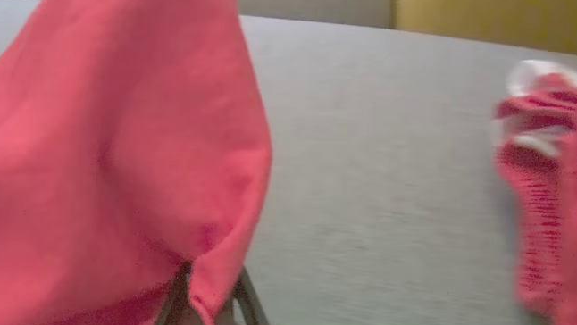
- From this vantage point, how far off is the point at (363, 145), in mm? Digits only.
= 243
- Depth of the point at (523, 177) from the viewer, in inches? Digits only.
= 8.2
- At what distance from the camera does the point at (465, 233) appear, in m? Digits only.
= 0.209
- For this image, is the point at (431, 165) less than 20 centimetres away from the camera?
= no
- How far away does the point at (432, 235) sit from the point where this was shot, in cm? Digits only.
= 20.5
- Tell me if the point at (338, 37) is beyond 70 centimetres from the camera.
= no
